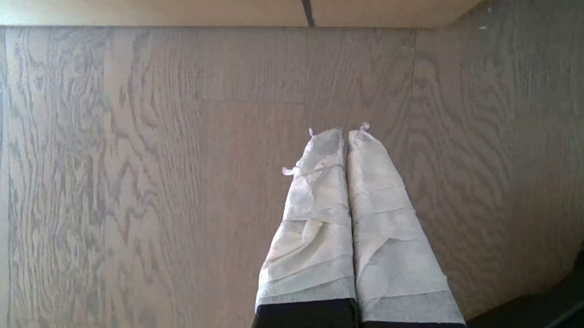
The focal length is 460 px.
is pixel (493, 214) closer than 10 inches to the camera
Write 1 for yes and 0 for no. 0
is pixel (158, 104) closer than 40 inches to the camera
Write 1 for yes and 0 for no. 1
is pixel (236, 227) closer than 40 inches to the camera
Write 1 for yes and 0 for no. 1
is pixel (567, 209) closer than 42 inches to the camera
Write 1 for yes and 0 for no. 1
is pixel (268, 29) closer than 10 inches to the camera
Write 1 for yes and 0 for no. 0
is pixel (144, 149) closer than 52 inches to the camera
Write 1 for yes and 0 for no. 1
